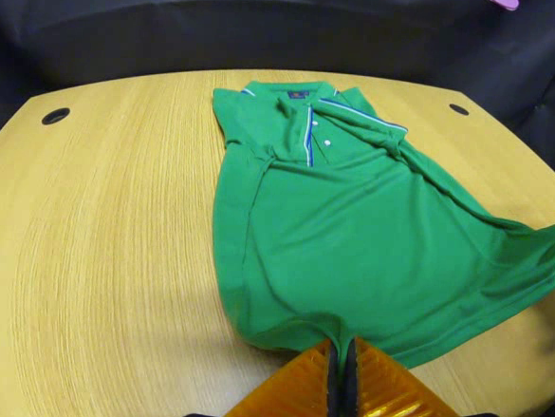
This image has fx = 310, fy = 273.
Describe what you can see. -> A green polo shirt with white and blue trim lies on a light wood-grain table, with its collar at the far end. My gripper, with orange fingers, is at the bottom of the view by the shirt's near edge. Dark material surrounds the far side of the table.
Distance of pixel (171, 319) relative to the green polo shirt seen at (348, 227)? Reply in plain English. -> I get 180 millimetres.
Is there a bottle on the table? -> No, there isn't one in view.
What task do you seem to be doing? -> I seem to be handling a piece of clothing on a table, perhaps to fold it or spread it out.
